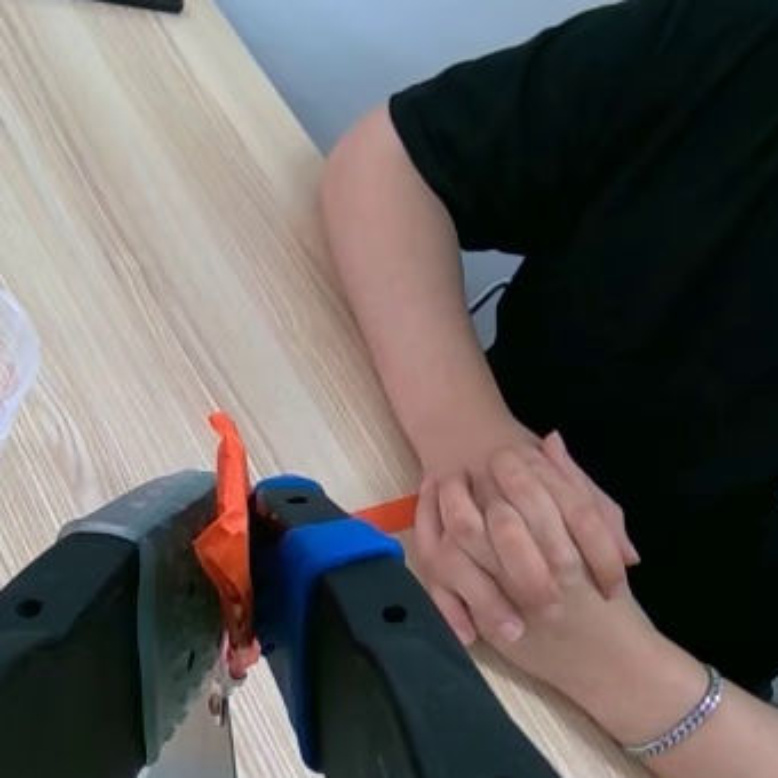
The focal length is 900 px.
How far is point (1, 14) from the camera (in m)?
0.645
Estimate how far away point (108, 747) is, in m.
0.101
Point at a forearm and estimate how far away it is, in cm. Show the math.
Position in the image: (390, 232)
Edges: (352, 306), (458, 262)
Size in the image = sqrt((458 - 352)^2 + (306 - 262)^2) = 115 px
Actual size: about 7.7 cm
Distance from the camera = focal length * actual size / size in the image = 900 * 7.7 / 115 = 60.3 cm
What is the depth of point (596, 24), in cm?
56.7
